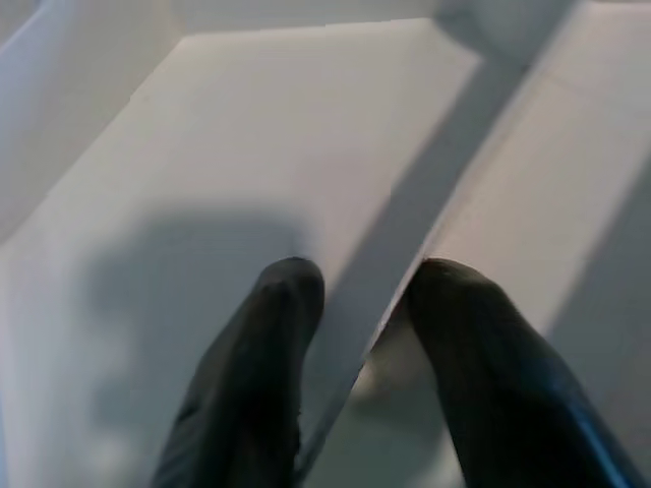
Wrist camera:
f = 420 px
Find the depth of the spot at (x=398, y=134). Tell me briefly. 13.7cm or so.
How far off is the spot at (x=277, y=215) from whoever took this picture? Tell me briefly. Close to 14.0cm.
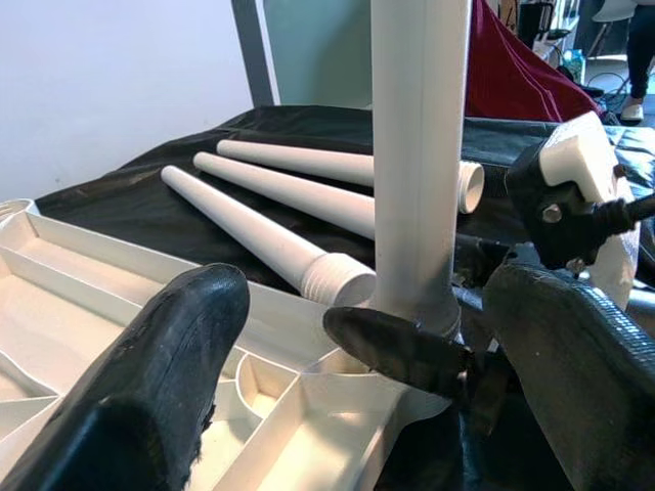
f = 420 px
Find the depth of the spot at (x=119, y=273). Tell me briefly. 36.6cm or so.
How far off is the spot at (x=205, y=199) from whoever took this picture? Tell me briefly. Close to 45.9cm.
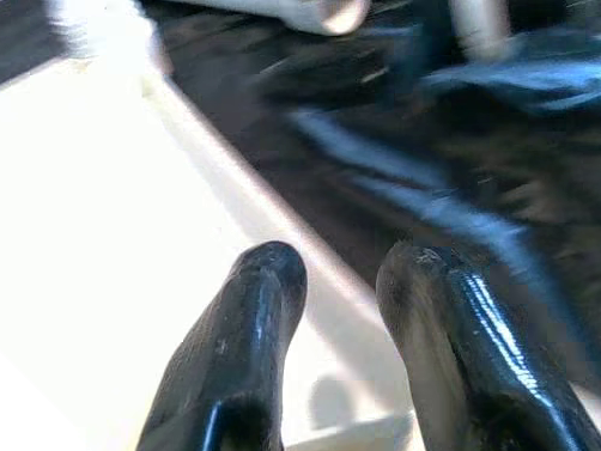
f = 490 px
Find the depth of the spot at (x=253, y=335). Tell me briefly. 6.8cm or so.
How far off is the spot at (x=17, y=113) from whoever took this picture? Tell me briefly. Close to 30.1cm.
